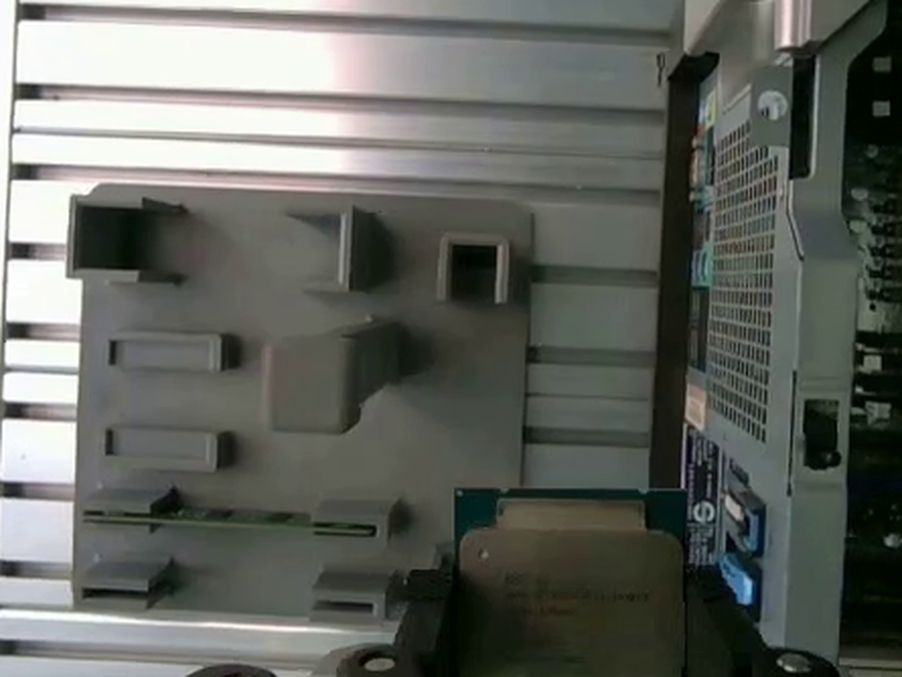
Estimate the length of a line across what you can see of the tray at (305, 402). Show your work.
Actual span ≈ 21.6 cm
Edges: (81, 395), (522, 411)
Span in pixels = sqrt((522 - 81)^2 + (411 - 395)^2) = 441 px
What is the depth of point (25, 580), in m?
0.400
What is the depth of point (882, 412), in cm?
37.4
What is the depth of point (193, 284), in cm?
39.1
